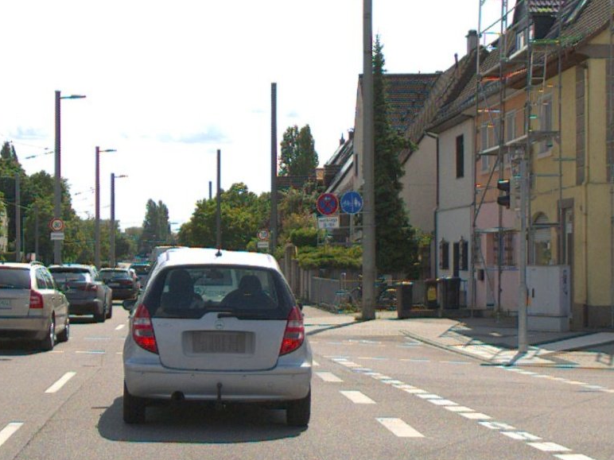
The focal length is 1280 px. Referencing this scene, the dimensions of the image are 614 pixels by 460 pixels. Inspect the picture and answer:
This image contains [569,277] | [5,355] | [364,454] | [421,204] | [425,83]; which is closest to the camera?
[364,454]

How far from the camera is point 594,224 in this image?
2980 cm

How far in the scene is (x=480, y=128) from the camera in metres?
41.0

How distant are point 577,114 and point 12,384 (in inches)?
760

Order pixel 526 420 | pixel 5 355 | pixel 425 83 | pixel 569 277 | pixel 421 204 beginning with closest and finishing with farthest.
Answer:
1. pixel 526 420
2. pixel 5 355
3. pixel 569 277
4. pixel 421 204
5. pixel 425 83

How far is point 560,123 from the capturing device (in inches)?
1274

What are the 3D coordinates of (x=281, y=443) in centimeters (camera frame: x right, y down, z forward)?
(-20, 164, 1036)

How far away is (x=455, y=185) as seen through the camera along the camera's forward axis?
147ft

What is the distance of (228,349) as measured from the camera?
11113 mm

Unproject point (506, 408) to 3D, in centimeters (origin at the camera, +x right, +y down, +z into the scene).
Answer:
(203, 175, 1333)

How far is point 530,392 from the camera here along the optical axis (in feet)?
51.2

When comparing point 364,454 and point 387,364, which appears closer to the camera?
point 364,454

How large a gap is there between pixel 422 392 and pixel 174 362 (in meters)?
4.79

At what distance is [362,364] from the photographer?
19.9 meters

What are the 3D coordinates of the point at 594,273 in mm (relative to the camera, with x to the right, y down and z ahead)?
(6502, 950, 29765)

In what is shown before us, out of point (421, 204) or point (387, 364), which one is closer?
point (387, 364)

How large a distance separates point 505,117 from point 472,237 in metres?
5.31

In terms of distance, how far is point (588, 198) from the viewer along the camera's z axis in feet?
98.4

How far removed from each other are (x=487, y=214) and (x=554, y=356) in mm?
17085

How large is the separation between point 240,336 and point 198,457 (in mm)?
1849

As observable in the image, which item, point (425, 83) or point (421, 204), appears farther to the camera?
point (425, 83)

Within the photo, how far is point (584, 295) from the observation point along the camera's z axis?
98.4ft

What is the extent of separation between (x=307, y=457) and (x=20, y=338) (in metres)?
12.6
